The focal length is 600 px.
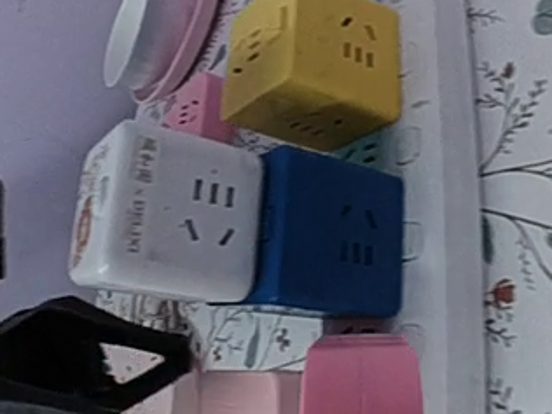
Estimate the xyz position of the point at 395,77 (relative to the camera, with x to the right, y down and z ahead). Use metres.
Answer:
(0.053, -0.057, 0.255)

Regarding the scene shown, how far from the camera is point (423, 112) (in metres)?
0.242

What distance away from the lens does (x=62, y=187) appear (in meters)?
0.739

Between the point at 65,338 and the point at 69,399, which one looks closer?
the point at 69,399

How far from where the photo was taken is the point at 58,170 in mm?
733

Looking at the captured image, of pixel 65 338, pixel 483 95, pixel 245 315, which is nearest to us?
pixel 483 95

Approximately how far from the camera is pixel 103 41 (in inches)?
29.07

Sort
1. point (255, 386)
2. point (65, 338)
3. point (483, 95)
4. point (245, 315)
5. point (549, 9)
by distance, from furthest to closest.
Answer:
point (245, 315) → point (65, 338) → point (483, 95) → point (549, 9) → point (255, 386)

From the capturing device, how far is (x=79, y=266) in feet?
0.687

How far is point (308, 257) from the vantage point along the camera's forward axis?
213 mm

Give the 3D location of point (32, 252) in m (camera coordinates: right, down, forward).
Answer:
(-0.316, 0.061, 0.730)

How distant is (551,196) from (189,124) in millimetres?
306

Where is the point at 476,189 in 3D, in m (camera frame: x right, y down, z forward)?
(0.084, -0.007, 0.241)

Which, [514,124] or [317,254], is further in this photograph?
[514,124]

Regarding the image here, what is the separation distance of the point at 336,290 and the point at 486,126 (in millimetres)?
101

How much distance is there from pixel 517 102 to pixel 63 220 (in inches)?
25.17

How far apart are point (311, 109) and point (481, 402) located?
0.458 ft

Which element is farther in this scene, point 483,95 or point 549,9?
point 483,95

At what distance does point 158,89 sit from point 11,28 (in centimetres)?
27.0

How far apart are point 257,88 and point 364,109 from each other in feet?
0.149

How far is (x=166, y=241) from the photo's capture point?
196 mm

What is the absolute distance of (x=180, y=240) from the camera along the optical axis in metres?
0.199

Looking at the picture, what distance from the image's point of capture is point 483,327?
0.750 feet
